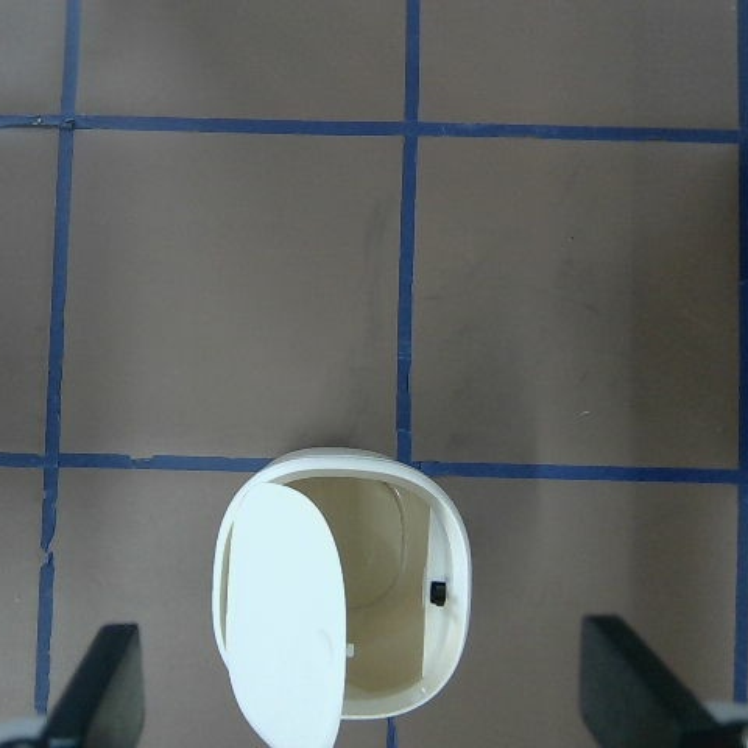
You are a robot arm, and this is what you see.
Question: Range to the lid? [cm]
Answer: About 37.0 cm.

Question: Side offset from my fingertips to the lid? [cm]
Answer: Approximately 2.1 cm left.

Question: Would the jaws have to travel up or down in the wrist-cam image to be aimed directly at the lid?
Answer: Move down in the image.

